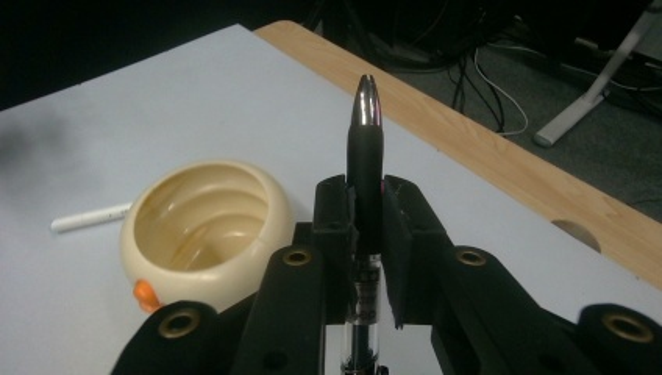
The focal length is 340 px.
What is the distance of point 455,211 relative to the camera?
32.1 centimetres

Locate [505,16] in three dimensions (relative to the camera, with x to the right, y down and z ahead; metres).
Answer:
(0.885, -0.866, 1.709)

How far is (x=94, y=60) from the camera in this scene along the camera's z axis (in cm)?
52.9

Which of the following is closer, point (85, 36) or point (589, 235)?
point (589, 235)

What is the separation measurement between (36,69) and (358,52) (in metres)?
1.340

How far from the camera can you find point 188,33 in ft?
2.120

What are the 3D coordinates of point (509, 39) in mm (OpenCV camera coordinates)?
(928, -763, 1747)

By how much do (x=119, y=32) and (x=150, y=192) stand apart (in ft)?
1.553

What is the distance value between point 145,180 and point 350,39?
139.8 centimetres

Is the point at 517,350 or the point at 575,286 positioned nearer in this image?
the point at 517,350

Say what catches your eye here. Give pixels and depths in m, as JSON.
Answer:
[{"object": "black pen", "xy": [364, 167], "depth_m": 0.093}]

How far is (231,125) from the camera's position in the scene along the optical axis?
39.7 centimetres

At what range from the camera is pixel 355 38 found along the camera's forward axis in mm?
1510

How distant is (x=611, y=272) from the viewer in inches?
11.12

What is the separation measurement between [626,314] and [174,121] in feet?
1.413

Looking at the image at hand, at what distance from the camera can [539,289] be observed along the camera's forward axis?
27.2 centimetres

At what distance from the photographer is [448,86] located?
150.5 centimetres
